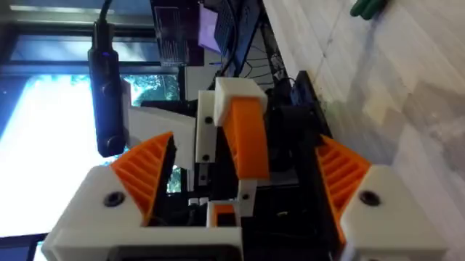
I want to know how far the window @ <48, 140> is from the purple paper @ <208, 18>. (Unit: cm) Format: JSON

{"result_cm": 262.2}

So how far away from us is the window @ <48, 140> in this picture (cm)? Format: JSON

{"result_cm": 313.1}

